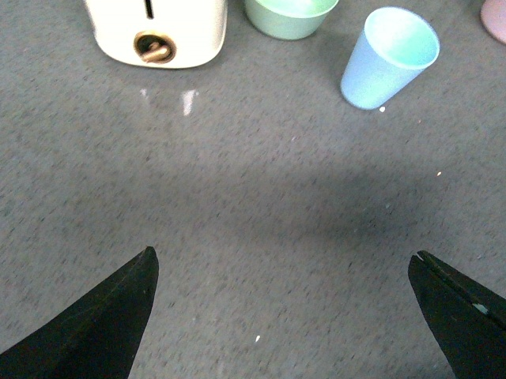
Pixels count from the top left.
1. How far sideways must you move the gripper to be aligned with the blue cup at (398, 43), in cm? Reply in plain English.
For the fingers to line up with the blue cup at (398, 43), the hand should shift 14.7 cm right.
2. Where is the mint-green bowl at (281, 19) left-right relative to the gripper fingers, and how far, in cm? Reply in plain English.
For the fingers to line up with the mint-green bowl at (281, 19), the hand should shift 2.4 cm right.
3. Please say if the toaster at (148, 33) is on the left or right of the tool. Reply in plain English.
Horizontally, the toaster at (148, 33) is offset from the gripper to the left.
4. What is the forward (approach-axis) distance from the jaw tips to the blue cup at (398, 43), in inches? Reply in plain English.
The fingertips would draw level with the blue cup at (398, 43) after a forward move of 11.5 in.
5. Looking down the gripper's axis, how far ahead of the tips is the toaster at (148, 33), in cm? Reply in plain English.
The gripper's remaining advance to be level with the toaster at (148, 33) is 22.9 cm.
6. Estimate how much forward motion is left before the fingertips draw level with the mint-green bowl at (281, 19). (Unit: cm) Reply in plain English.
Depth-wise, along the approach, the mint-green bowl at (281, 19) lies in front of the fingers by 31.6 cm.
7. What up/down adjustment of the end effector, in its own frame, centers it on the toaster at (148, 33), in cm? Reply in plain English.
The gripper's vertical error to the toaster at (148, 33), expressed in its own frame, is 5.4 cm up.
